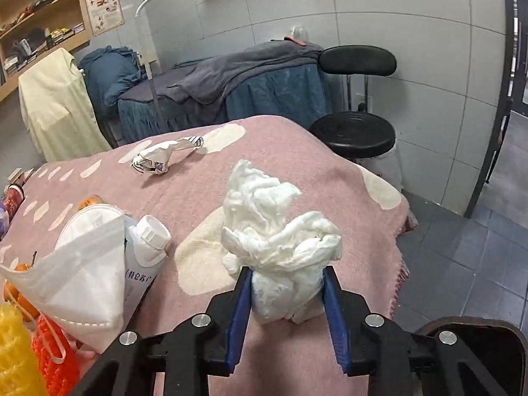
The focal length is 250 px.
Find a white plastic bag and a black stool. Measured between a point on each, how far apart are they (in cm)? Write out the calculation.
White plastic bag: pixel (286, 257), depth: about 10.7 cm
Black stool: pixel (353, 134), depth: about 80.5 cm
Difference across the image: about 36.5 cm
Depth difference = 80.5 - 10.7 = 69.8 cm
Total distance = sqrt(difference across the image^2 + depth difference^2) = sqrt(36.5^2 + 69.8^2) = 78.8 cm
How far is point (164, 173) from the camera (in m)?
0.264
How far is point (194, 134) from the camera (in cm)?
33.4
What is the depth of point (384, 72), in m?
0.822
